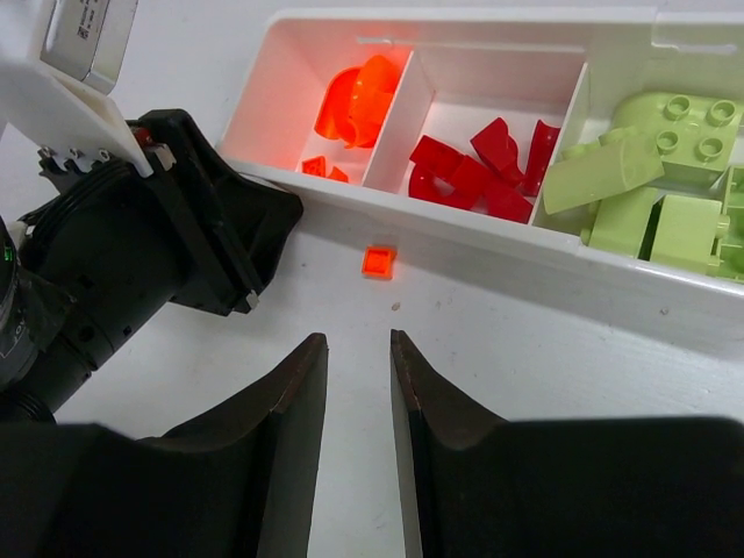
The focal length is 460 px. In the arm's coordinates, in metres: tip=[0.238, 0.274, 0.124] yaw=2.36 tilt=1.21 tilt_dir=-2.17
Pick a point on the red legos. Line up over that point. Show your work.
Red legos: pixel (477, 170)
Going straight down, the gripper lands at: (451, 370)
Gap right in the picture ≈ 0.029 m
Gap up in the picture ≈ 0.090 m
Picture right, in the arm's axes = (cos(yaw), sin(yaw)) = (cos(2.36), sin(2.36)) = (-0.710, 0.704)
Picture up, in the arm's axes = (-sin(yaw), cos(yaw)) = (-0.704, -0.710)
Move = gap right * picture right + gap up * picture up = 0.029 * (-0.710, 0.704) + 0.090 * (-0.704, -0.710) = (-0.084, -0.043) m
Target = tip + move = (0.238, 0.274) + (-0.084, -0.043) = (0.154, 0.231) m
Distance to move = sqrt((-0.084)^2 + (-0.043)^2) = 0.094 m
Lined up before the move (within 0.02 m)? 0.094 >= 0.02, so no
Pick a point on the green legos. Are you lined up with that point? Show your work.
Green legos: pixel (650, 174)
Going straight down, the gripper lands at: (451, 370)
Gap right in the picture ≈ 0.098 m
Gap up in the picture ≈ 0.066 m
Picture right, in the arm's axes = (cos(yaw), sin(yaw)) = (cos(2.36), sin(2.36)) = (-0.710, 0.704)
Picture up, in the arm's axes = (-sin(yaw), cos(yaw)) = (-0.704, -0.710)
Move = gap right * picture right + gap up * picture up = 0.098 * (-0.710, 0.704) + 0.066 * (-0.704, -0.710) = (-0.116, 0.022) m
Target = tip + move = (0.238, 0.274) + (-0.116, 0.022) = (0.122, 0.296) m
Distance to move = sqrt((-0.116)^2 + 0.022^2) = 0.118 m
Lined up (within 0.02 m)? 0.118 >= 0.02, so no
